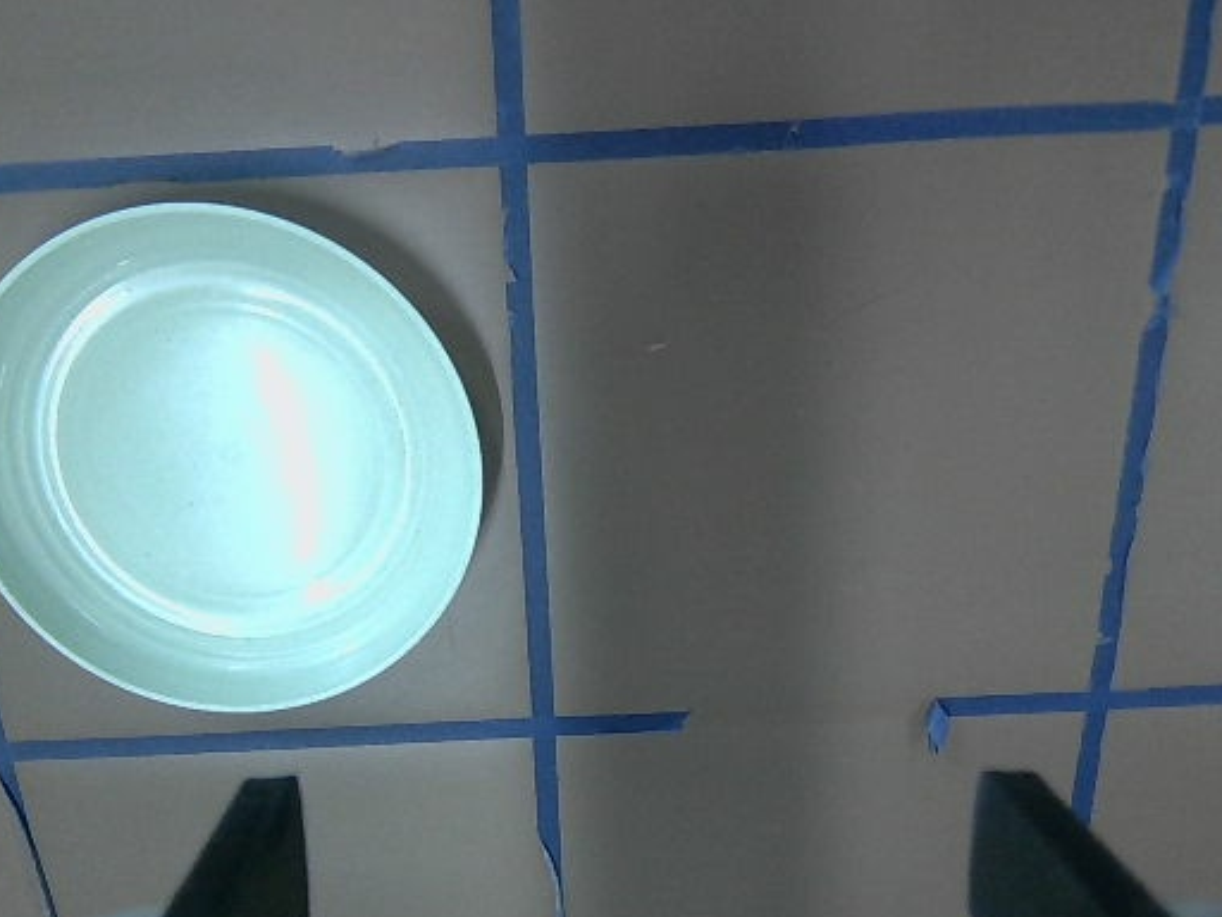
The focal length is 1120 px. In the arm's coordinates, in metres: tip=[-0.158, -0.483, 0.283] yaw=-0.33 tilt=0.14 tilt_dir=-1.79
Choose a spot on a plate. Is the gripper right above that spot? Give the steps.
Plate: at (215, 478)
Spot straight below the gripper: (587, 376)
Gap right in the image ≈ -0.145 m
Gap up in the image ≈ -0.035 m
Image right, in the arm's axes = (cos(yaw), sin(yaw)) = (cos(-0.33), sin(-0.33)) = (0.946, -0.324)
Image up, in the arm's axes = (-sin(yaw), cos(yaw)) = (0.324, 0.946)
Move = gap right × image right + gap up × image up = -0.145 × (0.946, -0.324) + (-0.035) × (0.324, 0.946) = (-0.149, 0.014) m
Goal = tip + move = (-0.158, -0.483) + (-0.149, 0.014) = (-0.307, -0.469) m
Length of the move = √((-0.149)² + 0.014²) = 0.150 m
Lined up (within 0.02 m)? 0.150 ≥ 0.02, so no
